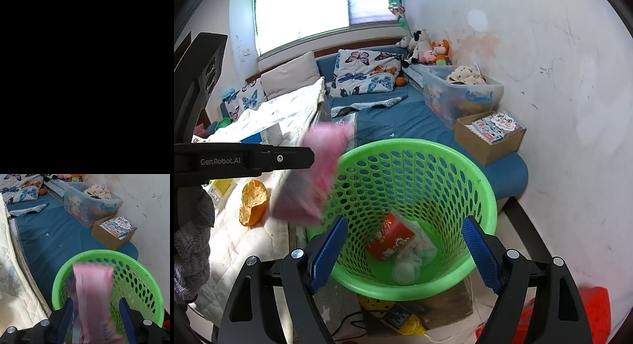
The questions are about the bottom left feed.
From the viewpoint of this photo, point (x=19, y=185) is 97.3 cm away.
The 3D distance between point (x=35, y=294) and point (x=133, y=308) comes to 30.3 cm.
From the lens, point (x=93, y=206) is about 72.8 cm away.
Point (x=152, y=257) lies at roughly 77.0 cm from the camera.
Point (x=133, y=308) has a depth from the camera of 33.5 cm.
